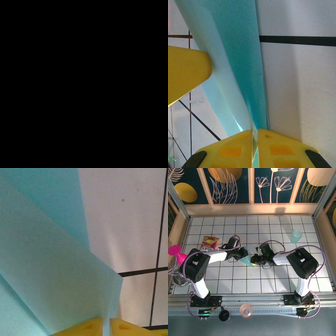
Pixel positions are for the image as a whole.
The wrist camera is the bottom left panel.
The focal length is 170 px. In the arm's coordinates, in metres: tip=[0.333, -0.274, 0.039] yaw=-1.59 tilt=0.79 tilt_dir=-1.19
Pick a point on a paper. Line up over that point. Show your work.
Paper: at (29, 266)
Spot straight below the gripper: (75, 308)
Gap right in the picture ≈ -0.033 m
Gap up in the picture ≈ 0.035 m
Picture right, in the arm's axes = (cos(yaw), sin(yaw)) = (cos(-1.59), sin(-1.59)) = (-0.019, -1.000)
Picture up, in the arm's axes = (-sin(yaw), cos(yaw)) = (1.000, -0.019)
Move = gap right * picture right + gap up * picture up = -0.033 * (-0.019, -1.000) + 0.035 * (1.000, -0.019) = (0.036, 0.032) m
Target = tip + move = (0.333, -0.274) + (0.036, 0.032) = (0.369, -0.242) m
Length of the move = sqrt(0.036^2 + 0.032^2) = 0.048 m
Lined up before moving (within 0.02 m)? 0.048 >= 0.02, so no
